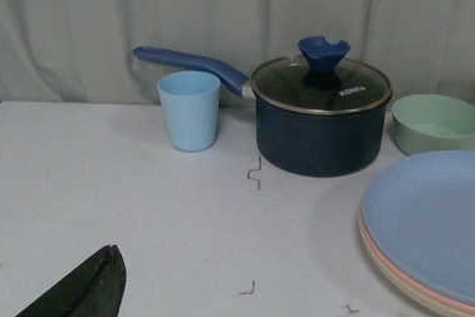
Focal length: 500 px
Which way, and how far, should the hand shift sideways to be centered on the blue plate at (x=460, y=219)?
7.2 inches right.
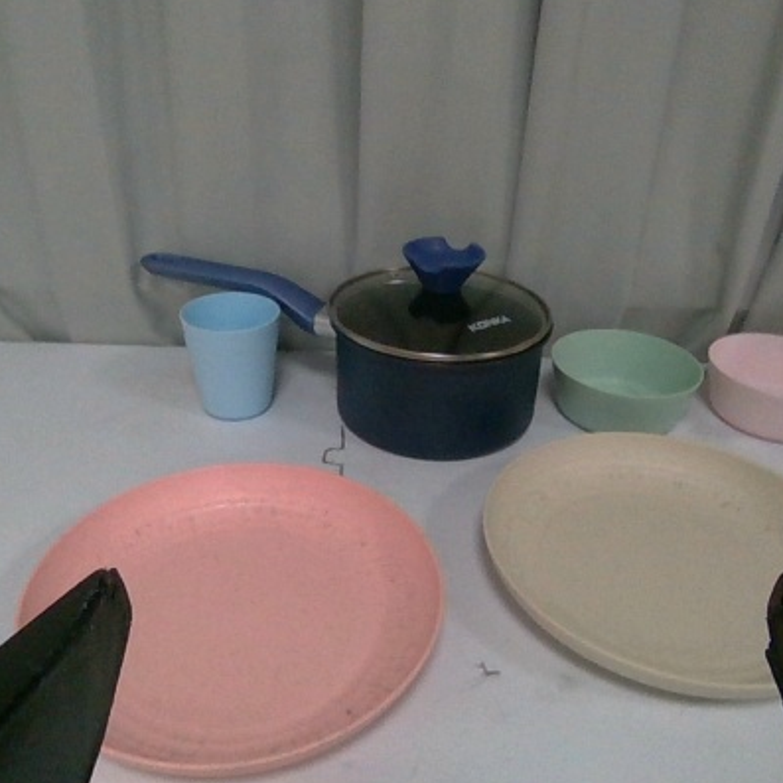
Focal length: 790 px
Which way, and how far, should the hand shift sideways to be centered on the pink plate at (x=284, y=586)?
2.1 inches left.
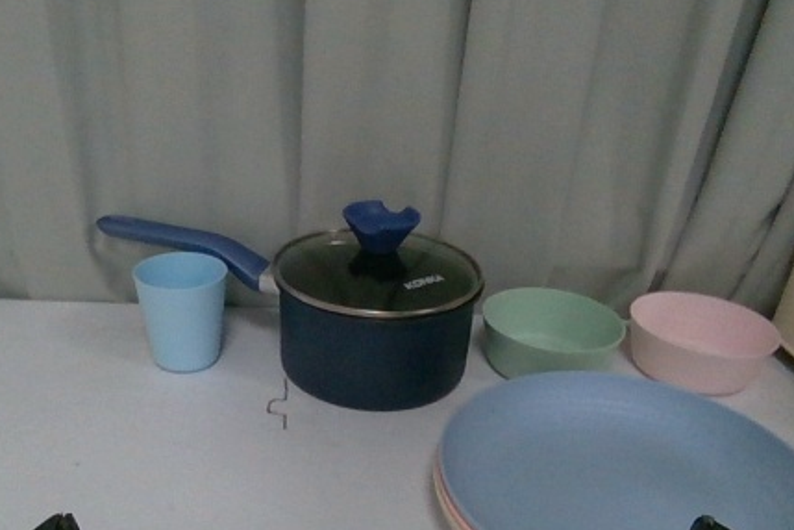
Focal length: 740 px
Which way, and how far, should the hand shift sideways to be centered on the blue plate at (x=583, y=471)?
7.3 inches right.
